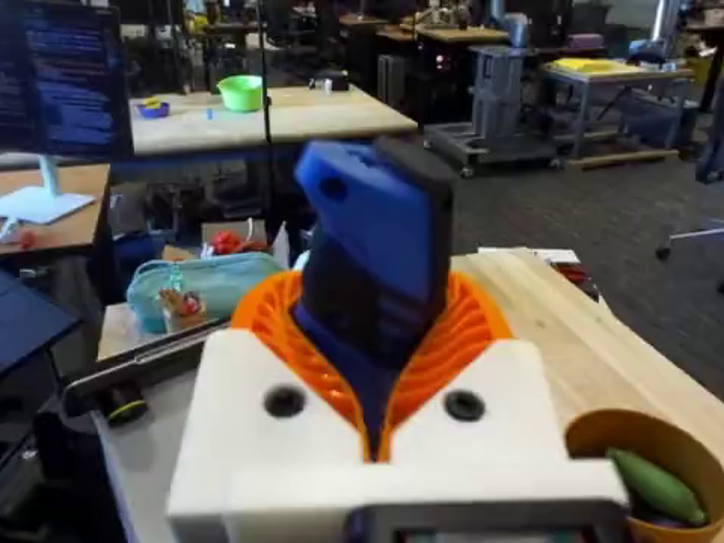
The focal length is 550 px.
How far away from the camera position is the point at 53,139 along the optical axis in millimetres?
1087

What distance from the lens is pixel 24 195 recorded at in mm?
1260

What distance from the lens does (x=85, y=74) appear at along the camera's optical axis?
1025 mm

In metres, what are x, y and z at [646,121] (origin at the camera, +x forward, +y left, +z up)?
(4.042, -2.085, 1.103)

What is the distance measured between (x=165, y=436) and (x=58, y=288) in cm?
90.4

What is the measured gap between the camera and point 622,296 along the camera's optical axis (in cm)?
238.4

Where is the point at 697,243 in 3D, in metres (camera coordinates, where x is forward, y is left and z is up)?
(2.863, -1.737, 0.145)

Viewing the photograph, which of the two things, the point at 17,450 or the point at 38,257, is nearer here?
the point at 17,450

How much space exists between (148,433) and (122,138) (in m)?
0.940

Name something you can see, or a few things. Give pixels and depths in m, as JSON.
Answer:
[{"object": "orange-tan bucket", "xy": [653, 451], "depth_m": 0.541}]

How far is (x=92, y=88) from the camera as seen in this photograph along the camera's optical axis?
103.6 cm

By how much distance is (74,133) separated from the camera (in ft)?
3.540

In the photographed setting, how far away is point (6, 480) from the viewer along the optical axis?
299 mm

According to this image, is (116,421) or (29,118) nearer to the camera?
(116,421)

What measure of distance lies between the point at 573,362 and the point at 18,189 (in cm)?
127.1

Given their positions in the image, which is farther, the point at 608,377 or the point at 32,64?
the point at 32,64

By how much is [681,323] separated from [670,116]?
239.0cm

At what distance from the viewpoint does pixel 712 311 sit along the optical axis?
2293mm
